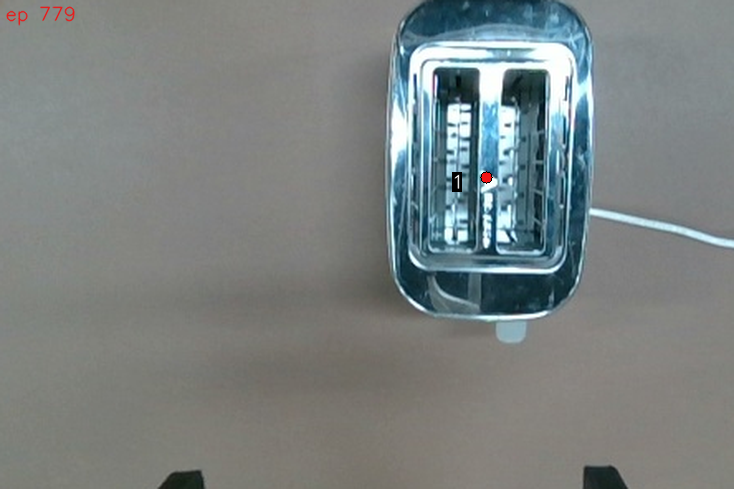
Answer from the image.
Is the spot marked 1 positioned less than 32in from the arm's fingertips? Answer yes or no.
Yes

